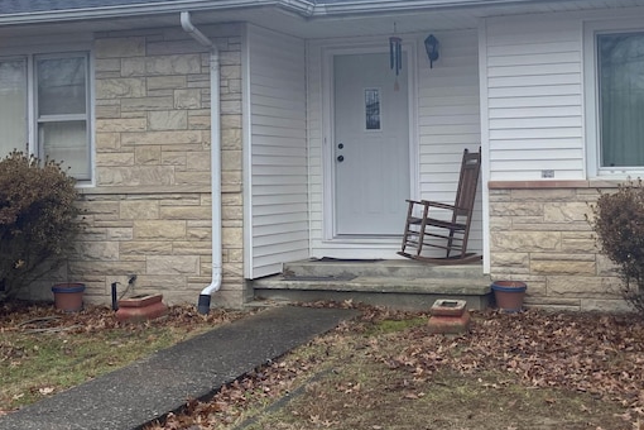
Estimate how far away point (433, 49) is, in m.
8.36
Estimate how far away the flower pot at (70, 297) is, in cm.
789.1
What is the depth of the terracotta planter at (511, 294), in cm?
721.9
